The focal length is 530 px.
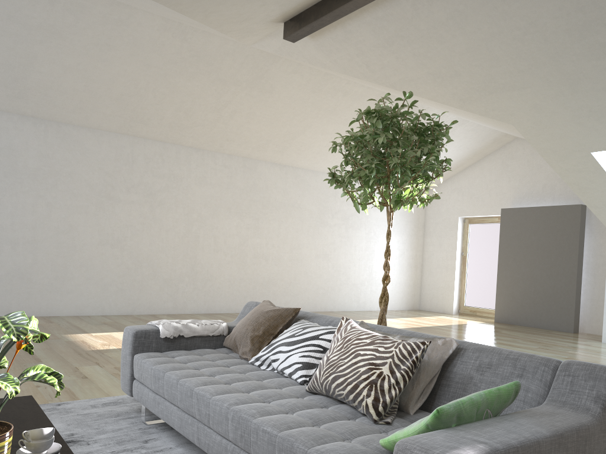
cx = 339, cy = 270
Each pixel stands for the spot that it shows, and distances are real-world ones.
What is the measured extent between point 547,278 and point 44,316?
823 cm

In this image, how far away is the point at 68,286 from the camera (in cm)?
763

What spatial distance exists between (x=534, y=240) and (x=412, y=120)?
24.0 ft

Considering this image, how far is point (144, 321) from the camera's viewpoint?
753cm

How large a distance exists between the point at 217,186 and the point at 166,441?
267 inches

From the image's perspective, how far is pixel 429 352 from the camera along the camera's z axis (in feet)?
7.13

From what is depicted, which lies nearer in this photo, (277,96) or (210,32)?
(210,32)

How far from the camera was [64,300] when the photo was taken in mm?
7610

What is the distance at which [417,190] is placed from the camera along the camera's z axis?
3.08 metres

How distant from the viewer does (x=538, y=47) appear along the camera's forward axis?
5.01 metres

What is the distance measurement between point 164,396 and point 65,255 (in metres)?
5.92

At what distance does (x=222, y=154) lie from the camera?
29.7 feet

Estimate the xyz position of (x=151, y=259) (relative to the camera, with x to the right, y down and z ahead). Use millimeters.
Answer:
(-2995, -180, 8361)

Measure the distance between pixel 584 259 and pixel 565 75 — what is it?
490 cm

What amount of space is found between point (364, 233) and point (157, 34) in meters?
5.95

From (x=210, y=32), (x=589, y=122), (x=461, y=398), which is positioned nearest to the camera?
(x=461, y=398)

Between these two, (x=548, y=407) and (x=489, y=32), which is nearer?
(x=548, y=407)

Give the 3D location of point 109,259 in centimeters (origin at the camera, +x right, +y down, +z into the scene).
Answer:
(-348, -17, 797)

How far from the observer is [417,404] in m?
2.08

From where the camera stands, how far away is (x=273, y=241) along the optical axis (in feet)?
32.0

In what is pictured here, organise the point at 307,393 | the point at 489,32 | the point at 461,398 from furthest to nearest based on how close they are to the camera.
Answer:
the point at 489,32 → the point at 307,393 → the point at 461,398

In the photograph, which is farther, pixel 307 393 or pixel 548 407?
pixel 307 393

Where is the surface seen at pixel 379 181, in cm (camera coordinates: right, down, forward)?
(23, -51, 304)
